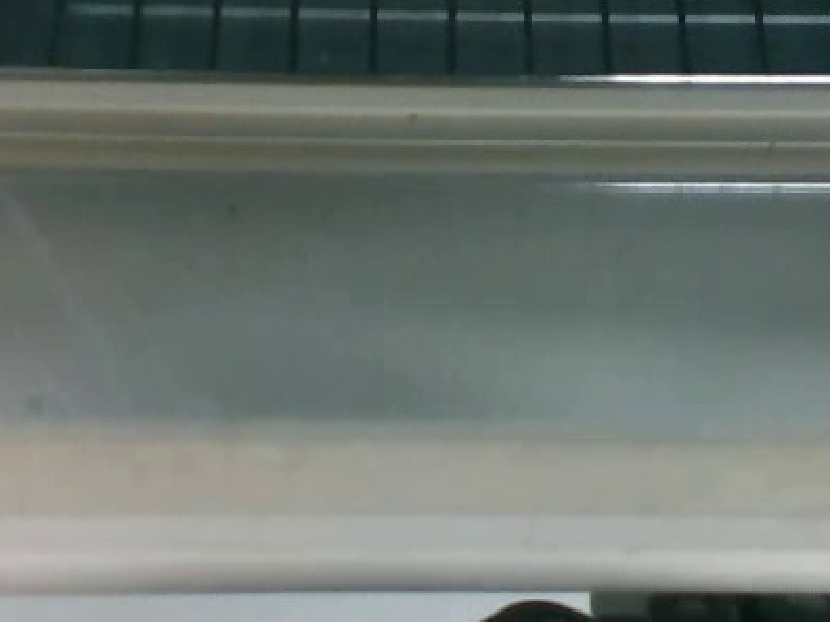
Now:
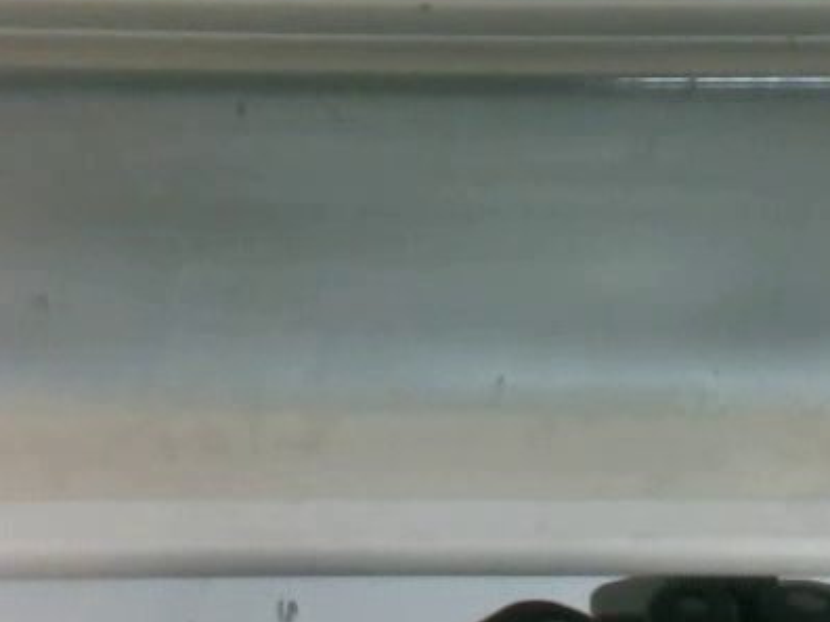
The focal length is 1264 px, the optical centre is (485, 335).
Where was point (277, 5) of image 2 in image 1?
[268, 114]
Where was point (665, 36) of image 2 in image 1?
[649, 144]
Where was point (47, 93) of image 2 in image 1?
[39, 188]
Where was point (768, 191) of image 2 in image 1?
[750, 291]
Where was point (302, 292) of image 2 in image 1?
[291, 393]
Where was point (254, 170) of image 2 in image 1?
[244, 268]
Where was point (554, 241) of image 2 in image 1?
[540, 342]
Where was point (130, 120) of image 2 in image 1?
[122, 216]
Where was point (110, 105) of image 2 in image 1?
[101, 201]
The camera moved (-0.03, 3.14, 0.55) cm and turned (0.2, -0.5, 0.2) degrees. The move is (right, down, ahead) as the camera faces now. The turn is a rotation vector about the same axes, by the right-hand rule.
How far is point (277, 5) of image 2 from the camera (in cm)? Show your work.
Same point in image 1: (268, 114)
Lens distortion: small
Without the rotation = (268, 114) rotated by (-0.2, 0.5, -0.2) degrees = (279, 120)
Parallax in y = 120 − 5 = 115 px
Pixels from centre = 120 − 335 = -215 px
Depth = (focal length × move down − pixels from centre × move ahead) ÷ parallax = (1264 × 3.14 − (-215) × 0.55) ÷ 115 = (3968.96 − (-118.25)) ÷ 115 = 4087.21 ÷ 115 = 35.5 cm
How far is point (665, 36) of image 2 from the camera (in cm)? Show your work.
Same point in image 1: (649, 144)
Lens distortion: small
Without the rotation = (649, 144) rotated by (-0.2, 0.5, -0.2) degrees = (659, 148)
Parallax in y = 148 − 36 = 112 px
Pixels from centre = 148 − 335 = -187 px
Depth = (focal length × move down − pixels from centre × move ahead) ÷ parallax = (1264 × 3.14 − (-187) × 0.55) ÷ 112 = (3968.96 − (-102.85)) ÷ 112 = 4071.81 ÷ 112 = 36.4 cm
